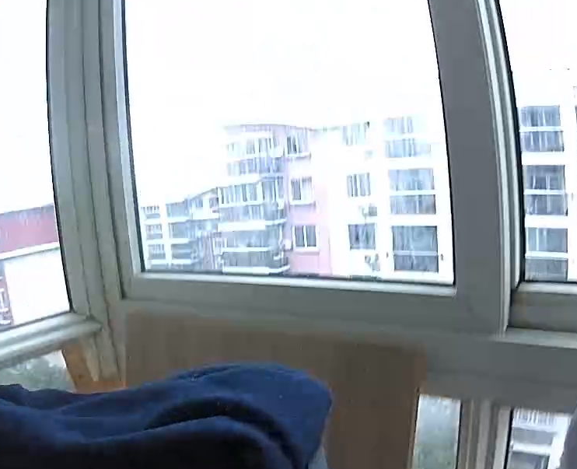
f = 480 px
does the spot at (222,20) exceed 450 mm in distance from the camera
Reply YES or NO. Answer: YES
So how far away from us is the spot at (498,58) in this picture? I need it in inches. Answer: Its depth is about 19.2 in.
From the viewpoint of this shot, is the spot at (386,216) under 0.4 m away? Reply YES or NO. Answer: NO
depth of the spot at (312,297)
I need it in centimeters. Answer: The camera is 61.6 cm from the spot at (312,297).
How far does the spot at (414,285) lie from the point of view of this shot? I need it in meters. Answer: About 0.554 m.
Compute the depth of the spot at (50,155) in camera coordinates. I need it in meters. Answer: The spot at (50,155) sits about 0.932 m away.
